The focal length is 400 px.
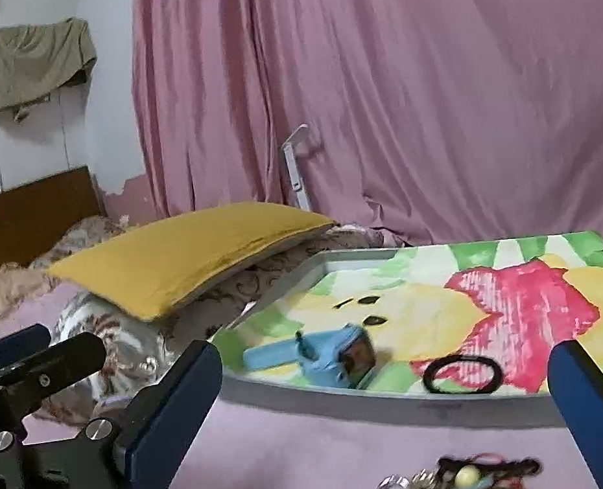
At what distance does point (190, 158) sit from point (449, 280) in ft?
5.57

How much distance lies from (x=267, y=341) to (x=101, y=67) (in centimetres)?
249.1

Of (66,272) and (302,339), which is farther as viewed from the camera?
(66,272)

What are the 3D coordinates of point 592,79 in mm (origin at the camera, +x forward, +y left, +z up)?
(890, -858, 509)

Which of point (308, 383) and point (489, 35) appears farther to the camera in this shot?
point (489, 35)

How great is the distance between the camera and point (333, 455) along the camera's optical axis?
22.3cm

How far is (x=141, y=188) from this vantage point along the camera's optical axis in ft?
7.35

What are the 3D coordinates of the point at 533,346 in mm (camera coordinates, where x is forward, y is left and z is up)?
(264, -177, -82)

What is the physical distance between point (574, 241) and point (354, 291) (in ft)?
0.83

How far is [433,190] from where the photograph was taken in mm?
1339

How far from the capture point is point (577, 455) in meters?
0.16

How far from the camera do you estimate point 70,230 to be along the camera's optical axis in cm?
218.1

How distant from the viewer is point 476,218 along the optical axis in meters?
1.29

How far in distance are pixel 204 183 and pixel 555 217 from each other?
1.53 meters

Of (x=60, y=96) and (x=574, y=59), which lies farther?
(x=60, y=96)

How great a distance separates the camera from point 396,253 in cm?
45.4

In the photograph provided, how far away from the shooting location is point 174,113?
1.82 meters
